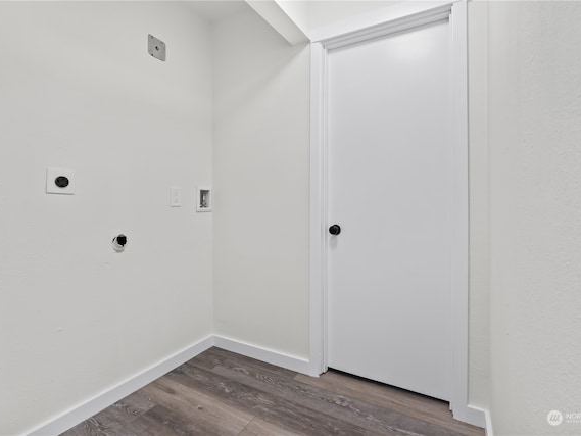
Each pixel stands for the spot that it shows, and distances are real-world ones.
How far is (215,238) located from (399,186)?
1.37 meters

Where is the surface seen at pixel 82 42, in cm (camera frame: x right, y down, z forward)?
(-103, -87, 146)

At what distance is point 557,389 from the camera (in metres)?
0.45

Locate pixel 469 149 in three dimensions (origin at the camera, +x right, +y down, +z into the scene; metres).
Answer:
(0.87, -0.33, 1.39)

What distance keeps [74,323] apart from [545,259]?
1823mm

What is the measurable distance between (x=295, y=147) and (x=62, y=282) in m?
1.42

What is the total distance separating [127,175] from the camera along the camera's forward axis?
1.66 m

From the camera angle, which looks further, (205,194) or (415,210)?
(205,194)

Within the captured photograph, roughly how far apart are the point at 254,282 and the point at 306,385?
28.4 inches

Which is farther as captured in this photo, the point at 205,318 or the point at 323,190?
the point at 205,318

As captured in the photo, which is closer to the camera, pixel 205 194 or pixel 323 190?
pixel 323 190

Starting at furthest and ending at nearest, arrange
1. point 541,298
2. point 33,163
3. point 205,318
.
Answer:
point 205,318
point 33,163
point 541,298

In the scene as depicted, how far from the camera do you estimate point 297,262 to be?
73.7 inches

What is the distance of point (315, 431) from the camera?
1347 mm

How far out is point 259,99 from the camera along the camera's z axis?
200 centimetres

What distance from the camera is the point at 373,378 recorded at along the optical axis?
1.69m

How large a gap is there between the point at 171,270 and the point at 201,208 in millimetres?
483

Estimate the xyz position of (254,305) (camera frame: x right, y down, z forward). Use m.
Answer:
(-0.25, 0.62, 2.04)

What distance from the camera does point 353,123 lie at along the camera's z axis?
172 centimetres

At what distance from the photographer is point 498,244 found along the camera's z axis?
3.46 ft

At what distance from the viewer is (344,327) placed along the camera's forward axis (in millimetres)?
1780

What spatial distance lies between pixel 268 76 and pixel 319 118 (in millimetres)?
529

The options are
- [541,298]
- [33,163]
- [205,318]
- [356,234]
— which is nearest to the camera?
[541,298]
